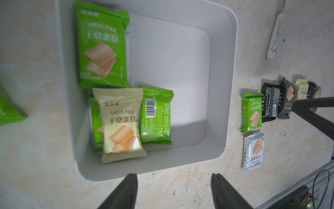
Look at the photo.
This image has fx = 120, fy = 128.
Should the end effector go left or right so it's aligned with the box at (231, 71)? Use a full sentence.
Horizontally, the box at (231, 71) is offset from the gripper to the right.
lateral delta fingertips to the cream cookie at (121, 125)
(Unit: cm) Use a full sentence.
For the fingers to line up with the cream cookie at (121, 125), the hand should shift 5.8 centimetres to the left.
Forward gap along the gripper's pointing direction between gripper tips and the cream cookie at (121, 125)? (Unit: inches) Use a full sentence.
Along where the gripper points, the separation between its tips and the cream cookie at (121, 125) is 2.1 inches.
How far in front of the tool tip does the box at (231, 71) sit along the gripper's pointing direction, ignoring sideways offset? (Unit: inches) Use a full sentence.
The forward offset of the box at (231, 71) from the gripper's fingertips along the approach axis is 4.1 inches.
